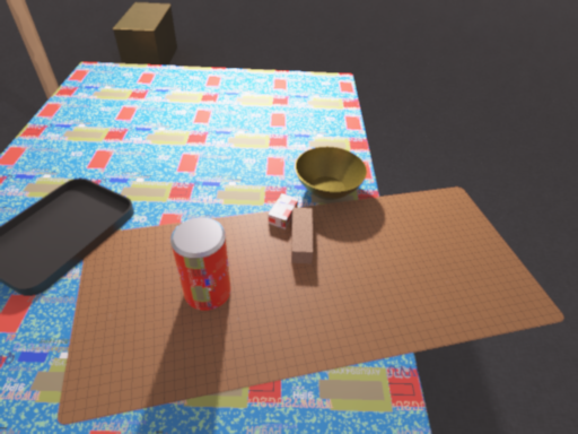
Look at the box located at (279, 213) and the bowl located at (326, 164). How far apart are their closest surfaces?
23 mm.

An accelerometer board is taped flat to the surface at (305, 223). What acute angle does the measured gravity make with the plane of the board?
90 degrees.

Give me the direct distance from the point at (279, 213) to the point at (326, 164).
163 mm.

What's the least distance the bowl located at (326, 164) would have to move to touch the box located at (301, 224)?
30 mm.

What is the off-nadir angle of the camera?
45 degrees.

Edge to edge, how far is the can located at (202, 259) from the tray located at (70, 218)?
165 mm.

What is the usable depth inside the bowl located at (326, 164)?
47 mm.

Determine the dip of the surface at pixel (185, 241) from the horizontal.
0 degrees.

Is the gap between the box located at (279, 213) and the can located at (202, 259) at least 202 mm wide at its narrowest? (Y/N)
N.

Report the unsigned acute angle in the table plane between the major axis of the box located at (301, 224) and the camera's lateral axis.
88 degrees.

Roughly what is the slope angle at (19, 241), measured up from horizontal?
0 degrees.

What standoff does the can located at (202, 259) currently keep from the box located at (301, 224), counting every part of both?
99 mm.

